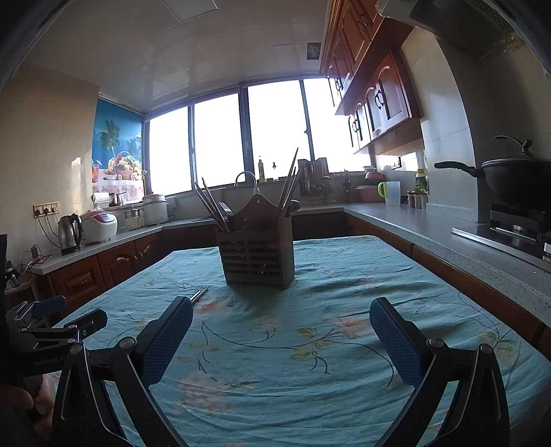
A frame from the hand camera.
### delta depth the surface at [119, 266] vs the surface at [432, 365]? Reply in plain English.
97.9cm, approximately.

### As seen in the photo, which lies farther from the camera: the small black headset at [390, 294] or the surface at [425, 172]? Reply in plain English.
This photo doesn't show any small black headset.

